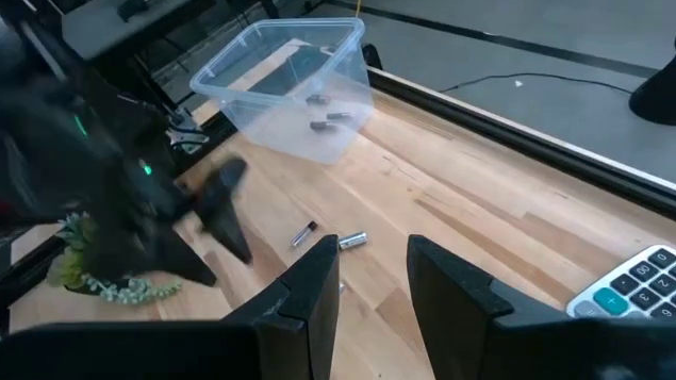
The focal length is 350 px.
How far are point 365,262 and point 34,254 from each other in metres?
0.629

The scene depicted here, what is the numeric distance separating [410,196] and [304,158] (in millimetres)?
201

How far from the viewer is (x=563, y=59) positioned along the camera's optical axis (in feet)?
5.704

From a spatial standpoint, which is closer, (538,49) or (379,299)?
(379,299)

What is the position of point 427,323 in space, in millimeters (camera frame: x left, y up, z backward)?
(-23, -34, -87)

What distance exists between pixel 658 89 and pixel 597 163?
1.395m

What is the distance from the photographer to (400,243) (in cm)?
42.4

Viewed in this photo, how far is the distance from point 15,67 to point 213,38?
3657mm

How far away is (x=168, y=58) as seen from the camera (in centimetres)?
322.6

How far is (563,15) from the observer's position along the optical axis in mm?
1955

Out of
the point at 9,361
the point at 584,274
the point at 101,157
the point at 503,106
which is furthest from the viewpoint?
the point at 503,106

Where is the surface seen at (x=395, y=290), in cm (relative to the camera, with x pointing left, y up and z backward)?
(-6.5, -11.3, -39.0)

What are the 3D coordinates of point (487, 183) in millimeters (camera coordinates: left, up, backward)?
(-188, 8, -433)

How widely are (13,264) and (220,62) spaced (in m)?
0.537

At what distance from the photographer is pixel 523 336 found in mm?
49

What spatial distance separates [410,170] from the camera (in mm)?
487

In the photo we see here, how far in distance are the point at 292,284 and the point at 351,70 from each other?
0.469m

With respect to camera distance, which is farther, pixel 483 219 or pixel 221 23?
pixel 221 23

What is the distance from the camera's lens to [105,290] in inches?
18.97

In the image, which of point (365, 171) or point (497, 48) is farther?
point (497, 48)

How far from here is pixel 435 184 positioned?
45.9 cm

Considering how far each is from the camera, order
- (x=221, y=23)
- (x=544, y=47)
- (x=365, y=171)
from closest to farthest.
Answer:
(x=365, y=171) → (x=544, y=47) → (x=221, y=23)

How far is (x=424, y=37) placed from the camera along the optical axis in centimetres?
229.9
